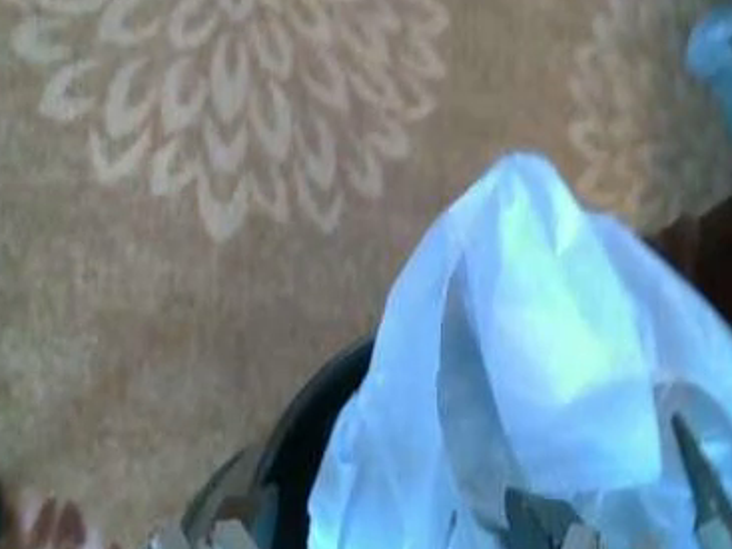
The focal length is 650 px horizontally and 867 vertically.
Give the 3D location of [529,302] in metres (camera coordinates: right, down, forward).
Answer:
(0.059, 0.008, 0.233)

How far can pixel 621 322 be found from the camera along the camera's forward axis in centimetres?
23.6

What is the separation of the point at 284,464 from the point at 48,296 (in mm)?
291

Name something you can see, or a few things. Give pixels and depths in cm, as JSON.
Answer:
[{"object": "garbage bag", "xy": [553, 350], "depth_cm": 23.2}]

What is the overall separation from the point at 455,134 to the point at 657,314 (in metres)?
0.41

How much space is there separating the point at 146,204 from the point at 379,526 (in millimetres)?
387

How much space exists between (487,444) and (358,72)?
44.7 cm

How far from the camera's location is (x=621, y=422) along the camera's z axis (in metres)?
0.24

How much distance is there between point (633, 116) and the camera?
76.2 centimetres

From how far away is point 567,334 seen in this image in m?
0.23

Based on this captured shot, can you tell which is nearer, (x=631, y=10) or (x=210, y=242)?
(x=210, y=242)

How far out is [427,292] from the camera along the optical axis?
8.72 inches

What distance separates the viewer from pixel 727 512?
264 mm

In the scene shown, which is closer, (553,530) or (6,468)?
(553,530)

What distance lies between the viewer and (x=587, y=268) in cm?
23.7

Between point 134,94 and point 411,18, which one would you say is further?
point 411,18

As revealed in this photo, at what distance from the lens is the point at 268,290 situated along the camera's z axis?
54.7 centimetres

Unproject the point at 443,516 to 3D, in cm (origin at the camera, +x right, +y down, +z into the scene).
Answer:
(2.4, 5.6, 19.7)
